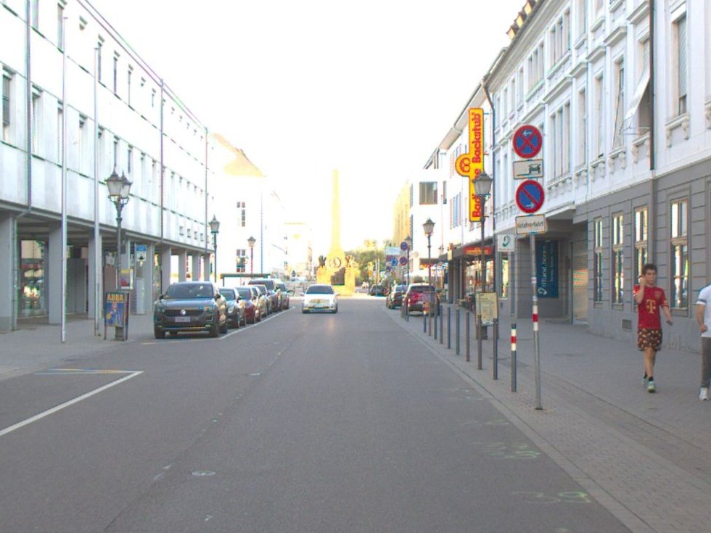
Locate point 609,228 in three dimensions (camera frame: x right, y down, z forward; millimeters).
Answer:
(7095, -1007, 32548)

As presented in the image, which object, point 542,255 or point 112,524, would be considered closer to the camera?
point 112,524

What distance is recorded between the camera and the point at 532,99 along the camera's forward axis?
4649 centimetres

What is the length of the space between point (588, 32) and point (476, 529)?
30.1m

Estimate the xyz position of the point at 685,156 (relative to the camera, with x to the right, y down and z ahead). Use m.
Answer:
(7.14, -2.26, 25.14)

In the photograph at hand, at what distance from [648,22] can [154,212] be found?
1417 inches

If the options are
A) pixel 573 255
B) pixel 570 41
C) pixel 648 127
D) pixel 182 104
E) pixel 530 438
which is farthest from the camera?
pixel 182 104

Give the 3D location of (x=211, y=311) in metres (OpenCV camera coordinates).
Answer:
(-4.05, 1.21, 33.25)

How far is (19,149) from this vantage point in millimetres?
35589

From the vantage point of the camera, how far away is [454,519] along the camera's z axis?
770 cm

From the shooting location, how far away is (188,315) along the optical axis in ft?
108

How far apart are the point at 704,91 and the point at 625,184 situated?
670 cm

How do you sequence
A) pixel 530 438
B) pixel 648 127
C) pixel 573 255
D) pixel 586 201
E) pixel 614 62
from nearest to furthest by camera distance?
1. pixel 530 438
2. pixel 648 127
3. pixel 614 62
4. pixel 586 201
5. pixel 573 255

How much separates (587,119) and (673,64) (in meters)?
9.39

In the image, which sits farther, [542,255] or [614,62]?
[542,255]

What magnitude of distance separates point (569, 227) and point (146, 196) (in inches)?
924

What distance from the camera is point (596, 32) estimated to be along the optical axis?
34.3 meters

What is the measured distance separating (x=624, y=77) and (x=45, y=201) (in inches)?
752

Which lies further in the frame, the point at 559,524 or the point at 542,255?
the point at 542,255

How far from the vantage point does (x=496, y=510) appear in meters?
8.09

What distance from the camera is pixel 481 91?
61356 mm

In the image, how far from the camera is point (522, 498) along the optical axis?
8522 mm

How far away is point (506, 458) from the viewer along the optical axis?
10472 mm
